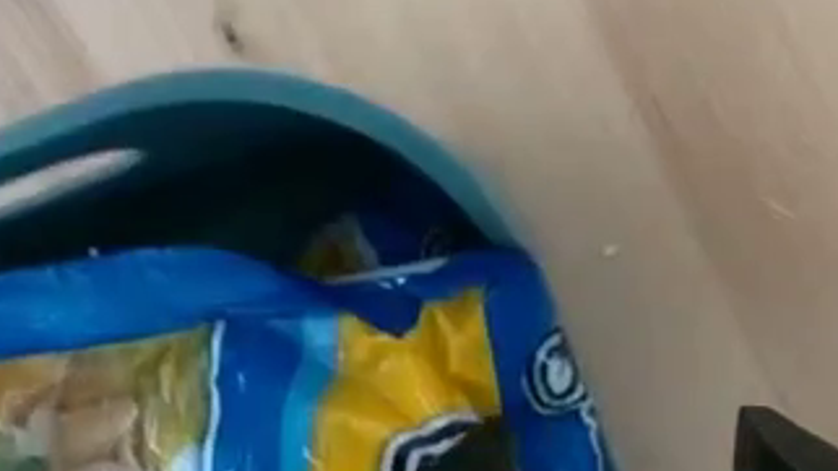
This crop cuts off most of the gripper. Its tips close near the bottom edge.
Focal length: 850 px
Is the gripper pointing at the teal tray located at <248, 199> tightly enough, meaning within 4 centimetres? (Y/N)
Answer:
N.
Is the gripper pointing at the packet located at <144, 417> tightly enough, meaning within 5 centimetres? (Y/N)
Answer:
N.
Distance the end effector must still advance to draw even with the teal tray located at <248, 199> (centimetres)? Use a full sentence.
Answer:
The along-axis distance from the fingertips to the teal tray located at <248, 199> works out to 5.8 centimetres.
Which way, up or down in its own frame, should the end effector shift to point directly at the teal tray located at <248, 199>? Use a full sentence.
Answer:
In the gripper's own frame, pointing straight at the teal tray located at <248, 199> requires the gripper to move up.
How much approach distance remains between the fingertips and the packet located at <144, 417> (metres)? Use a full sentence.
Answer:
Depth-wise, along the approach, the packet located at <144, 417> lies in front of the fingers by 0.008 metres.
